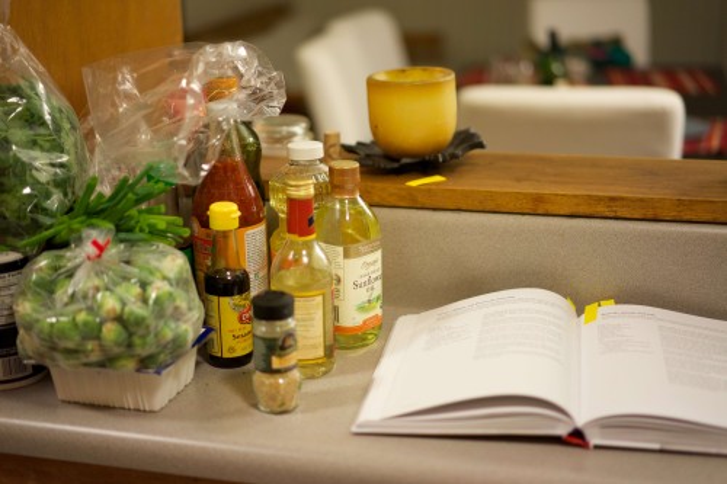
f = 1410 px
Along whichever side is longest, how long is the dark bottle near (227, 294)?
0.5 feet

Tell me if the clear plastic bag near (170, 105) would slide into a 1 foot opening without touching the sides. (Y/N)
Y

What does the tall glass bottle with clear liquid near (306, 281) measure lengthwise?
0.7 feet

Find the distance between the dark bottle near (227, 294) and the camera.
4.6 feet

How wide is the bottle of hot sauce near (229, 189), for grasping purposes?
0.2 feet

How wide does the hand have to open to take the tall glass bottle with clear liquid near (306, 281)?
0.2 feet

